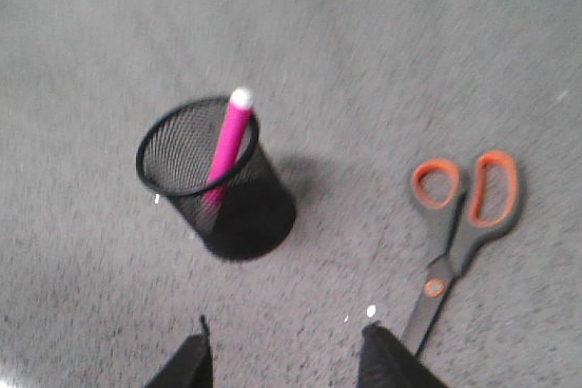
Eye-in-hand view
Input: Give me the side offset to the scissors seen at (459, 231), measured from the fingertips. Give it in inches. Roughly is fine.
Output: right 5 inches
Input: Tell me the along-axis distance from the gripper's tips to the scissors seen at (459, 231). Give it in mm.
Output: 225 millimeters
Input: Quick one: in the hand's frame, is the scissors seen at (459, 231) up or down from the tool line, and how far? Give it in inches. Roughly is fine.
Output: down 2 inches
